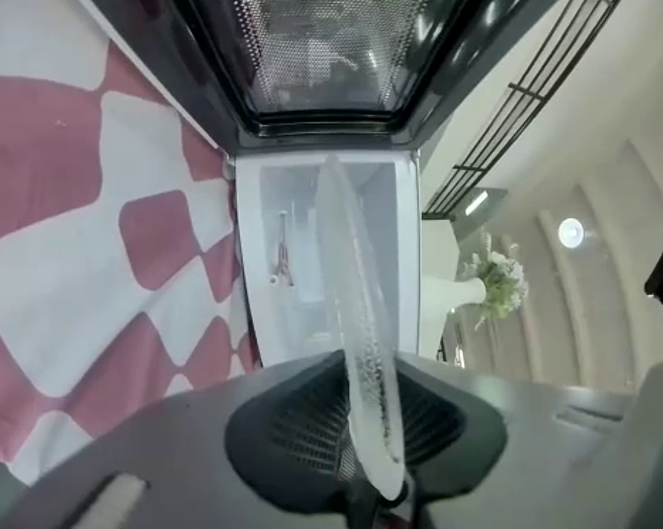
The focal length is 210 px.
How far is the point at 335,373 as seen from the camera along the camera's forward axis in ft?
0.32

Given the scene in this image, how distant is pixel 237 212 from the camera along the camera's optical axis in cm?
26.3

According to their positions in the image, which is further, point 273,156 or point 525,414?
point 273,156

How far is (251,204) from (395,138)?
7.46 inches

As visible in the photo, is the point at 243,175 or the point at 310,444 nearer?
the point at 310,444

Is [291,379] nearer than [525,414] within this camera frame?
No

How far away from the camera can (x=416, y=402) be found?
0.247ft

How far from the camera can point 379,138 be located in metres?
0.21

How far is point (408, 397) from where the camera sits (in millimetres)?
81

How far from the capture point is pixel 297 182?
0.959 feet

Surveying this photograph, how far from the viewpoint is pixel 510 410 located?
0.155 feet

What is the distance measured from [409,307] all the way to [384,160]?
8.11 inches

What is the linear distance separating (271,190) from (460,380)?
0.955 ft

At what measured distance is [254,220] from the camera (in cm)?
26.7

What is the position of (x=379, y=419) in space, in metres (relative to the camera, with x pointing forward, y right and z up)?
(0.093, 0.022, -0.077)

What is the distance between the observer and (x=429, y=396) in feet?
0.22

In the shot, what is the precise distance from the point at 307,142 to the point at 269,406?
0.23 metres

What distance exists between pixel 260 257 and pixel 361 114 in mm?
209

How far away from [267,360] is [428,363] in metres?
0.29

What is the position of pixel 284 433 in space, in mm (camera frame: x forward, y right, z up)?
(68, -19, -61)

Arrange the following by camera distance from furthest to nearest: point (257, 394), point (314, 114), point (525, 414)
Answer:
point (314, 114)
point (257, 394)
point (525, 414)

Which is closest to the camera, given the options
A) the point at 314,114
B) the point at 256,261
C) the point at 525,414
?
the point at 525,414

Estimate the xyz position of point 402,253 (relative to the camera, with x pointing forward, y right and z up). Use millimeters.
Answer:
(277, 95, 15)
